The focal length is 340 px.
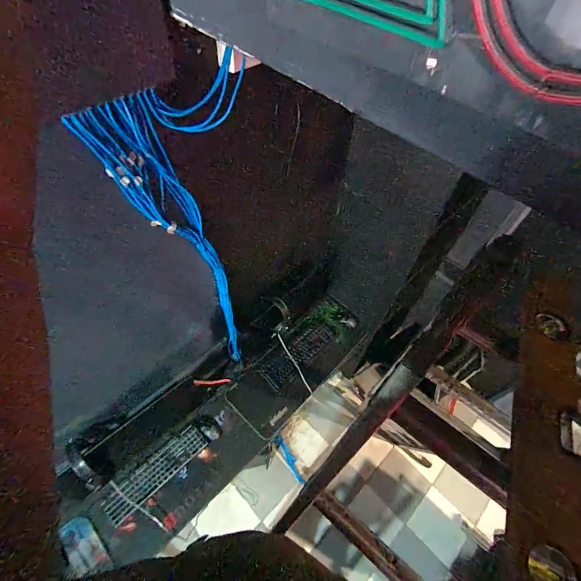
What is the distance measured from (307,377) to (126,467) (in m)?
0.840

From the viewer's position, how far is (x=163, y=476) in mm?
1338

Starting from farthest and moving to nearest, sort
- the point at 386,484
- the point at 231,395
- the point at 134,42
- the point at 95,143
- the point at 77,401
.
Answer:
the point at 386,484
the point at 231,395
the point at 77,401
the point at 95,143
the point at 134,42

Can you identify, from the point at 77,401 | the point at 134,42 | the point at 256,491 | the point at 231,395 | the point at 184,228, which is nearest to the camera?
the point at 134,42

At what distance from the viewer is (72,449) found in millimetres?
1053

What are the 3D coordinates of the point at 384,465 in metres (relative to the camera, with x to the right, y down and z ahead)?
(0.647, 1.205, 2.331)

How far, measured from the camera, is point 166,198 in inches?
31.47

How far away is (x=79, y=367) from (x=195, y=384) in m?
0.587

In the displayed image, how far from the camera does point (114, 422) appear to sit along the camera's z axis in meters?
1.174

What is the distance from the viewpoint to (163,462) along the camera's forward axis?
135.2cm

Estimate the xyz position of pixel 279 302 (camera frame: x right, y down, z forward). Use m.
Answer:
(-0.046, 0.052, 1.475)

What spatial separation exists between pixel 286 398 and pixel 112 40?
1458 millimetres

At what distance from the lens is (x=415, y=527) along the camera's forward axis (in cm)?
211.2

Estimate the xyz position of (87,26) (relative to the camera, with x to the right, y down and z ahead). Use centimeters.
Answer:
(-29.8, -38.8, 49.9)

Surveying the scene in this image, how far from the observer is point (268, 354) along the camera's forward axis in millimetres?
1612

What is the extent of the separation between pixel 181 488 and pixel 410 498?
5.114 ft

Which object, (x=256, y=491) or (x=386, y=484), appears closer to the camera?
(x=256, y=491)

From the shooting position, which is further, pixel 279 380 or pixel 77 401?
pixel 279 380

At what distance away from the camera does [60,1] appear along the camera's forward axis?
1.499ft

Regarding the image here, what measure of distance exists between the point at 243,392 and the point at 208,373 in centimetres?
19.9

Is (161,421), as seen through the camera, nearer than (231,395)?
Yes

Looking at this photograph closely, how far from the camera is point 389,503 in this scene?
2247 mm

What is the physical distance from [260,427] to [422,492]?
1.291 m
